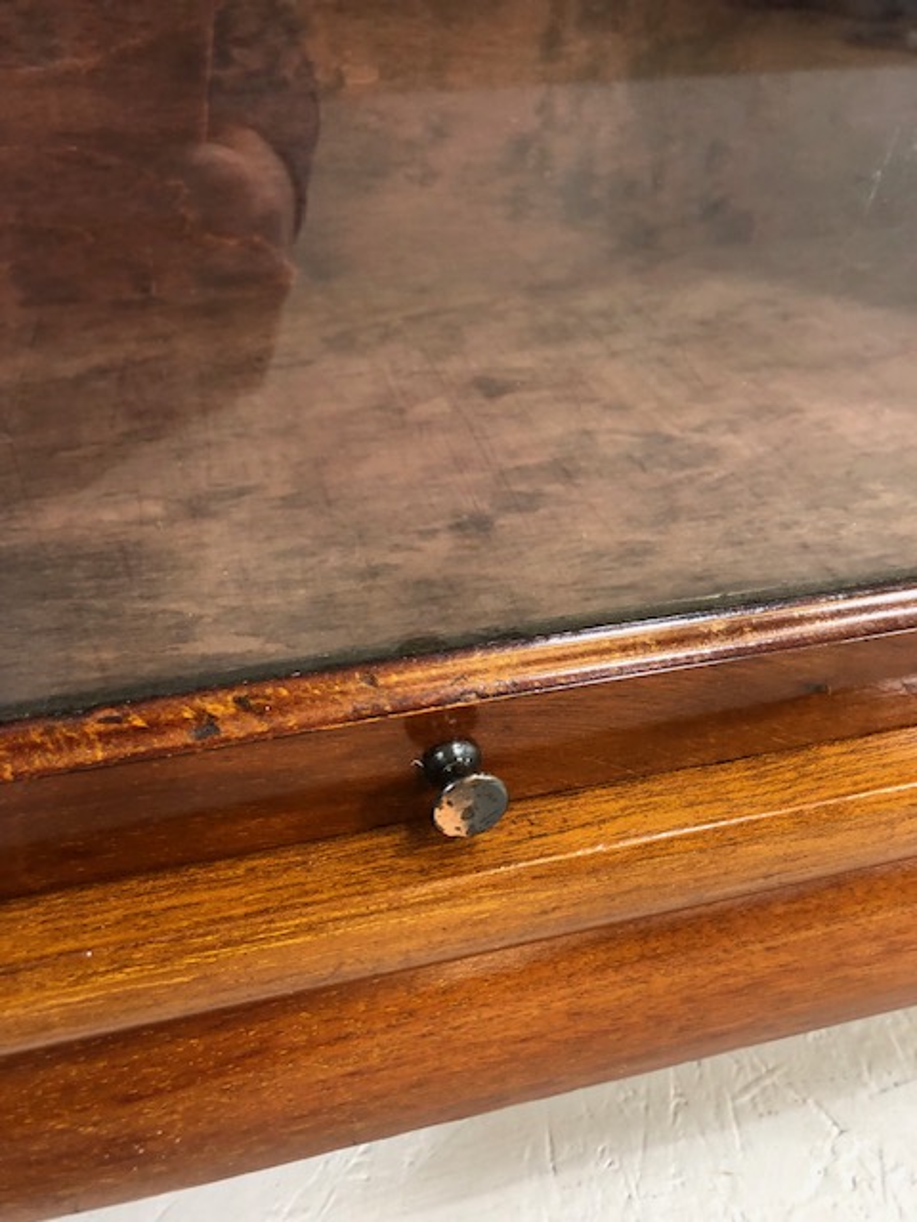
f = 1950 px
Camera distance of the knob shaft? -> It's about 0.383 metres away.
Of point (237, 980) and point (285, 191), is the latter farther from the camera? Yes or no? -> yes
Camera-to-point (535, 816) range? -> About 0.408 metres from the camera.
